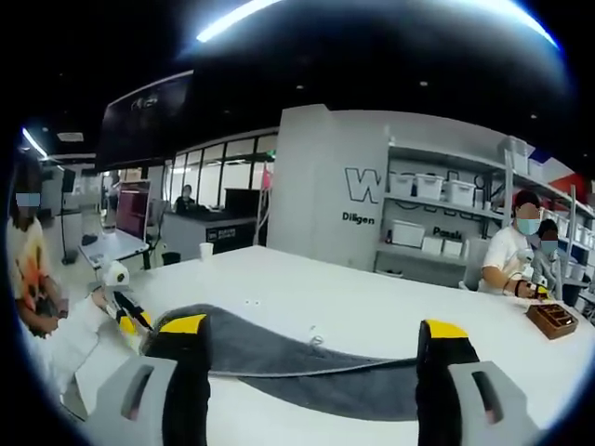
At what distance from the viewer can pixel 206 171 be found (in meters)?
4.482

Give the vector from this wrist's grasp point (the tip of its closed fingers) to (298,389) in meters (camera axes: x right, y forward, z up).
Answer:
(-0.028, 0.148, -0.234)

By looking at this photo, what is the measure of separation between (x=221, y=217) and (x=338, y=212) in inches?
65.28

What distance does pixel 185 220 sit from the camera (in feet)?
7.411

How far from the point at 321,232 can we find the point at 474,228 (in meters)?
2.245

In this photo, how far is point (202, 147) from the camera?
4.500 m

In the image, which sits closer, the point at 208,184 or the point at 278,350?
the point at 278,350

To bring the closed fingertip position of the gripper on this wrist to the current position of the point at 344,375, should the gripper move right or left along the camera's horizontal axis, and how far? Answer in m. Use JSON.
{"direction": "right", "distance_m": 0.061}

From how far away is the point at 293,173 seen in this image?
283.7cm

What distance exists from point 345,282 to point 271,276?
12.98 inches

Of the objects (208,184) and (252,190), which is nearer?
(252,190)

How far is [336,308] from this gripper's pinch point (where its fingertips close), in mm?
537

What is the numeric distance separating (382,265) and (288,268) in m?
1.894

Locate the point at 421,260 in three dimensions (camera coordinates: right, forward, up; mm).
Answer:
(1467, 2235, -371)

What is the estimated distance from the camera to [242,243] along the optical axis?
2800mm

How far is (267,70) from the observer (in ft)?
6.298

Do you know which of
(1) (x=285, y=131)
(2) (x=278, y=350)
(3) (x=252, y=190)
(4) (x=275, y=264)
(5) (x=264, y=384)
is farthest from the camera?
(3) (x=252, y=190)

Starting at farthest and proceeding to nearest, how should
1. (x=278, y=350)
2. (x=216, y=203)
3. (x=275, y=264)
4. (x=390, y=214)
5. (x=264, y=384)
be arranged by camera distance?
(x=216, y=203)
(x=390, y=214)
(x=275, y=264)
(x=278, y=350)
(x=264, y=384)

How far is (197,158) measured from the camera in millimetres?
4632

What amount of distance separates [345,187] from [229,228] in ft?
5.597

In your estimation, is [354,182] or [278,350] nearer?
[278,350]

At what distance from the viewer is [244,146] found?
390.6 centimetres

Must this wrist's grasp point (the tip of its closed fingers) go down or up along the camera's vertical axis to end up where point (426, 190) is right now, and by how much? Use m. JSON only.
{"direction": "up", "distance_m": 0.470}

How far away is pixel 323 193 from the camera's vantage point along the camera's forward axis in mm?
2813

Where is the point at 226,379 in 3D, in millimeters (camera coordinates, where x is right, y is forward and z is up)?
(-156, 273, -282)

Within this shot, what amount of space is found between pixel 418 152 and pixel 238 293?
2.170 metres

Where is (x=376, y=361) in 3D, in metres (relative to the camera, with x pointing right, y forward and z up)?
(0.153, 0.355, -0.293)
